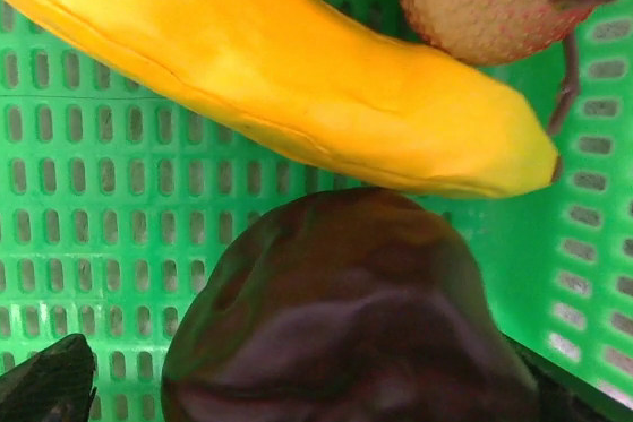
Operator: Is the straight-line distance between the gripper's fingertips and the green basket at column 20, row 217 at most 4 cm?
A. No
B. Yes
Robot: A
Operator: Which horizontal direction does the dark purple fruit at column 351, row 330 take toward the green basket at column 20, row 217 in this image, right or left?
A. left
B. right
Robot: A
Operator: Which side of the image would the yellow banana at column 248, row 70 move toward on its way to the dark purple fruit at column 351, row 330, the left or the right?
A. right
B. left
Robot: A
Operator: Ignoring left and right, is the yellow banana at column 248, row 70 up or down from the green basket at column 20, row 217 in the picture?
A. up
B. down
Robot: A
Operator: To drag the yellow banana at column 248, row 70 across to the dark purple fruit at column 351, row 330, does it go up or down in the image?
A. down
B. up
Robot: A
Operator: Would a 0.9 cm advance along the gripper axis move the fingertips beyond the level of the yellow banana at column 248, row 70?
A. Yes
B. No
Robot: B
